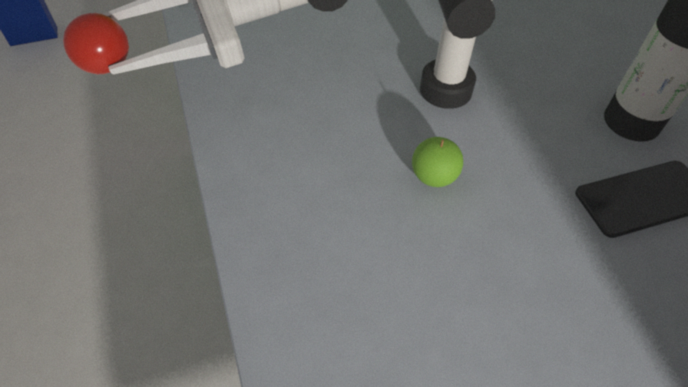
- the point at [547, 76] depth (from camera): 78.9 cm
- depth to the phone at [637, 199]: 64.7 cm
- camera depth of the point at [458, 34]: 64.8 cm
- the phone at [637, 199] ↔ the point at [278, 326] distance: 45.5 cm
